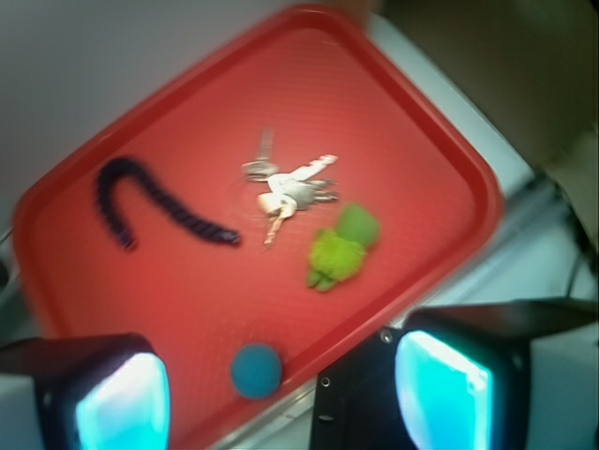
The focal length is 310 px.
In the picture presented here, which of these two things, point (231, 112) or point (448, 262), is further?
point (231, 112)

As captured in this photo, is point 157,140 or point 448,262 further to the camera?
point 157,140

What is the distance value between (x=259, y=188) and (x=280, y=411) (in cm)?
19.4

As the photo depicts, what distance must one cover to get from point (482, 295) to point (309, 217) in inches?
6.68

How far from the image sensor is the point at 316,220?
278 mm

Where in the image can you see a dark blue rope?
[173, 207]

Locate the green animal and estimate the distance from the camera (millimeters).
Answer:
(342,247), 253 millimeters

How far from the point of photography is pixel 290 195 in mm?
281

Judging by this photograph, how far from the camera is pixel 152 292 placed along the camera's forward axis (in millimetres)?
283

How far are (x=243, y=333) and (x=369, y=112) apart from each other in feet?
0.77

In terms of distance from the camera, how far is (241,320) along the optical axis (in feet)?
0.89

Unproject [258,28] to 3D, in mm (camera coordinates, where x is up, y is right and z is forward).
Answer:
(204, -27, 304)

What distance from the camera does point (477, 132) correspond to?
0.29m

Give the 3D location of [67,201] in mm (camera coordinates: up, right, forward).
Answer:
(29, -224, 306)

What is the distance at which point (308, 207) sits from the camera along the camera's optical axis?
11.02 inches

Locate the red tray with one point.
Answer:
[394, 94]

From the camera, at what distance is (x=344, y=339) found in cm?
24.6

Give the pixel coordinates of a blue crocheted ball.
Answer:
[255, 370]

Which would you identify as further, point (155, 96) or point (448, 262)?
point (155, 96)

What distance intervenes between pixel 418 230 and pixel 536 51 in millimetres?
163

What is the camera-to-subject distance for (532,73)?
220mm
